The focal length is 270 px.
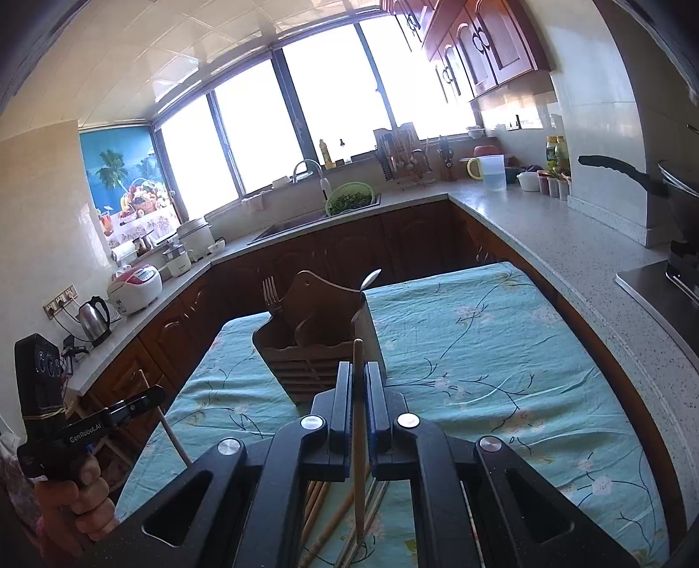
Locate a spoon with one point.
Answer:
[371,277]

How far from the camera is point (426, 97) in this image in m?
1.432

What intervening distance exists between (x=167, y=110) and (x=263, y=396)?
2332 mm

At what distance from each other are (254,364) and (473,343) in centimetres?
35.9

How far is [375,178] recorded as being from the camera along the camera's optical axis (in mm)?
1567

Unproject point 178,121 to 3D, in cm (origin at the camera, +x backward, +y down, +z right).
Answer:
(-141.4, -139.6, -138.8)

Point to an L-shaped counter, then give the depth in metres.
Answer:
(545, 236), 0.442 metres

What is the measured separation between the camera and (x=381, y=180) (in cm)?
156.1

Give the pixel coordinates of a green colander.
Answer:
[349,198]

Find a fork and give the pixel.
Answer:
(271, 291)

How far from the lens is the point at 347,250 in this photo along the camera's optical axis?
1.227 m

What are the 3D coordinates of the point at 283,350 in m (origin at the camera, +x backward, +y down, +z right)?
(-0.286, 0.056, -0.079)

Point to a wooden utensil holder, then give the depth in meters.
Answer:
(305, 349), 0.276 meters

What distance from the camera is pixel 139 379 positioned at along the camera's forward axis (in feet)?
2.454

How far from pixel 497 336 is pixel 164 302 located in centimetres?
118.8

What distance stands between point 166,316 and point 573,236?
1.388m

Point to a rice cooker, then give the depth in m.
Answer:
(135,283), 0.876 m

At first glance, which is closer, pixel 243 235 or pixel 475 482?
pixel 475 482

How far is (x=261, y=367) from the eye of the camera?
43.2 cm

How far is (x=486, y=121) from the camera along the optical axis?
1.318m

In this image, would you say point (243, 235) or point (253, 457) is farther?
point (243, 235)

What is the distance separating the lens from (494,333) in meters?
0.340

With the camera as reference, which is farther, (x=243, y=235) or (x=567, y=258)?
(x=243, y=235)
